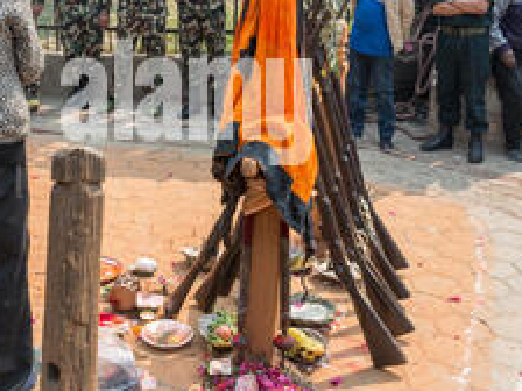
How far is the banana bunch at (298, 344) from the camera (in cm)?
376.5
